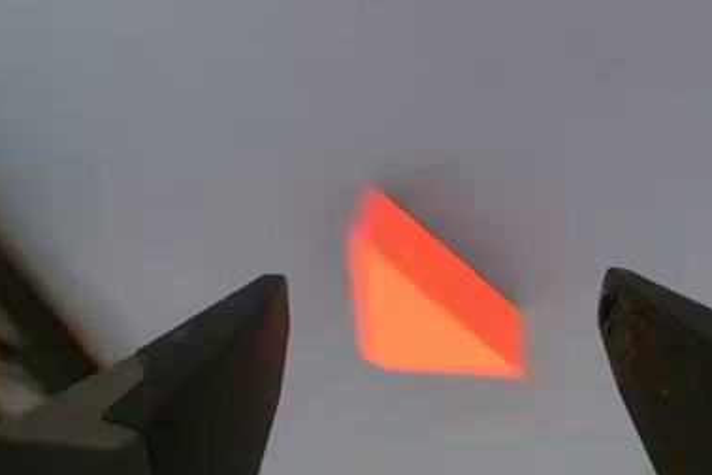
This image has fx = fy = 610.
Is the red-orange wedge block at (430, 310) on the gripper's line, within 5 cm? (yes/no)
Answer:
Yes
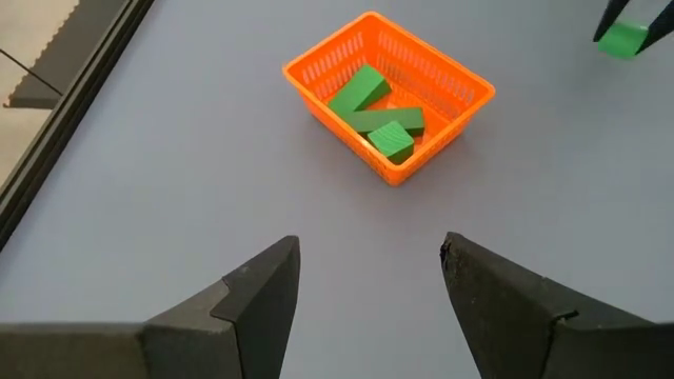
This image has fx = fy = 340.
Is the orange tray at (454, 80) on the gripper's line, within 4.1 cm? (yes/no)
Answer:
No
